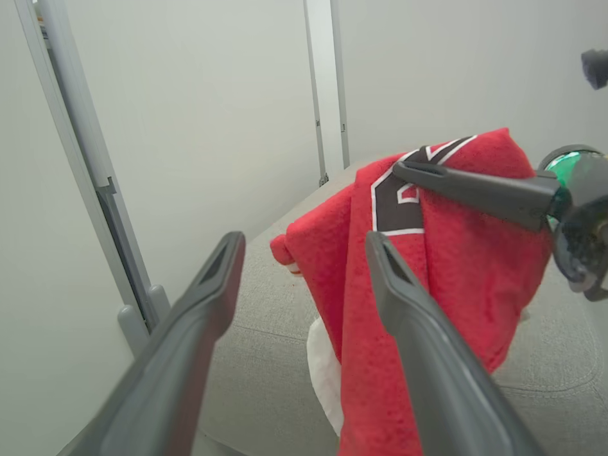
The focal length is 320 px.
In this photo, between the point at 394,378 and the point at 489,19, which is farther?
the point at 489,19

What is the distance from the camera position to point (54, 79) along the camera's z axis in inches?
20.53

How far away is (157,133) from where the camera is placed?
71.1 centimetres

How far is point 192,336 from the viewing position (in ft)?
0.23

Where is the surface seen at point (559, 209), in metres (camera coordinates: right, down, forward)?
(0.119, -0.008, 0.139)

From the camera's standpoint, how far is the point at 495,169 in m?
0.16

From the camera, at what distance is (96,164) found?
60.3cm

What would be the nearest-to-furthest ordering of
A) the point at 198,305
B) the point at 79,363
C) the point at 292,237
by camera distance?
the point at 198,305 → the point at 292,237 → the point at 79,363

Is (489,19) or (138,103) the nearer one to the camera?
(138,103)

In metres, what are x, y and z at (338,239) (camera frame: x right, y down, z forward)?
(0.023, 0.007, 0.200)

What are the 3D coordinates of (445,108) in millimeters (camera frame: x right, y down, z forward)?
(534, -452, 1147)

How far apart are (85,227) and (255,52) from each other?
744 millimetres

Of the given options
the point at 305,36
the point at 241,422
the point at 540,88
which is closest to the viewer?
the point at 241,422

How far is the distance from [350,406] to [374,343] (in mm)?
38

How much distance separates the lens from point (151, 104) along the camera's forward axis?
0.69 meters

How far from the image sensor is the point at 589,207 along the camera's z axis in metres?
0.12

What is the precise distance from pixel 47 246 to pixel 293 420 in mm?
489

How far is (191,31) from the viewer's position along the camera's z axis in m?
0.76

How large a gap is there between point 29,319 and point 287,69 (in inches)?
42.66

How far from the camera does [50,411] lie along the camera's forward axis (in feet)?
1.80

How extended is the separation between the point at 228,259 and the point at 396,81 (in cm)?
129.1

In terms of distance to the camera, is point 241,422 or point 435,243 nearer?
point 435,243

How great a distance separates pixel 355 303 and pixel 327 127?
4.274 ft
